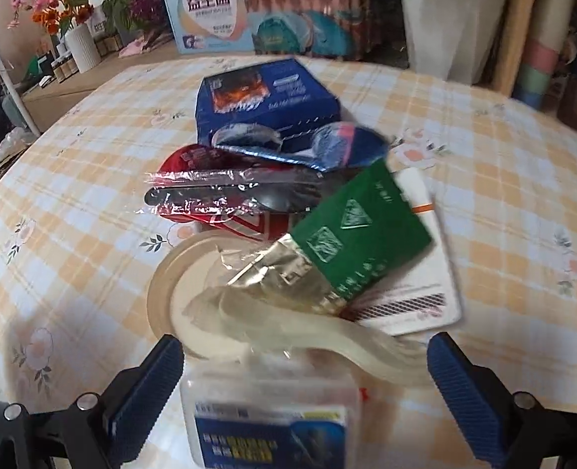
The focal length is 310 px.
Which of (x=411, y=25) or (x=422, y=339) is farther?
(x=411, y=25)

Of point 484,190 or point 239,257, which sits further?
point 484,190

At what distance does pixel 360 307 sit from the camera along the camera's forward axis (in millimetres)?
166

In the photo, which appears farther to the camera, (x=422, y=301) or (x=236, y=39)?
(x=236, y=39)

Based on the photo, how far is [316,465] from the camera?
0.340 ft

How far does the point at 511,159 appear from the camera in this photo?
251 millimetres

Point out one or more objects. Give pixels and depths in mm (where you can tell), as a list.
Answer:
- green foil sachet [357,237]: 145 mm
- clear plastic box [270,424]

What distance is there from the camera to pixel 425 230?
160 millimetres

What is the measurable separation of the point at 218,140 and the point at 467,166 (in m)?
0.22

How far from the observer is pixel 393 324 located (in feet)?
0.51

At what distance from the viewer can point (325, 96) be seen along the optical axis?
30.9 cm

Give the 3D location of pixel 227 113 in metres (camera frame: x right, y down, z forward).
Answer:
(-0.067, -0.132, 0.312)

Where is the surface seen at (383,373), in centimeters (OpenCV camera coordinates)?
(4.4, 6.5, 13.0)

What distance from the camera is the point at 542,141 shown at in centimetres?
27.0

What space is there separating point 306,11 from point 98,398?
1.720ft

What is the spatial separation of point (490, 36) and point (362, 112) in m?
0.28

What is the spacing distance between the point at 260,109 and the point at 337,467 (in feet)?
1.03

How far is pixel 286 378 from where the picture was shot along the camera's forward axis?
0.12 m
